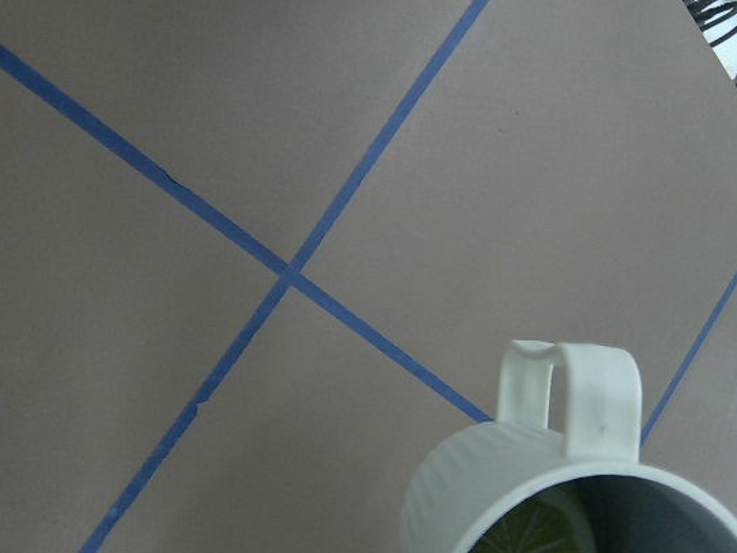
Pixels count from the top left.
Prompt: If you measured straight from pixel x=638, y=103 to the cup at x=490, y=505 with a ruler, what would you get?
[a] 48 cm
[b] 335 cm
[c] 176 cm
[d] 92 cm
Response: [a] 48 cm

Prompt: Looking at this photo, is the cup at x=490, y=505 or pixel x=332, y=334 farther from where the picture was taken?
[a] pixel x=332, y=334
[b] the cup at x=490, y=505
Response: [a] pixel x=332, y=334

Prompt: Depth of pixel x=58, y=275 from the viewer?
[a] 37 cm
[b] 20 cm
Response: [a] 37 cm

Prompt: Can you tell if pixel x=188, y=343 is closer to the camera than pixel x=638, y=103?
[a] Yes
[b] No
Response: [a] Yes

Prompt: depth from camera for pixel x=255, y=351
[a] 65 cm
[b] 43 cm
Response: [b] 43 cm

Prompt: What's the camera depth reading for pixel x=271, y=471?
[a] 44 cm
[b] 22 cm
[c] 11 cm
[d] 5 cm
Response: [a] 44 cm

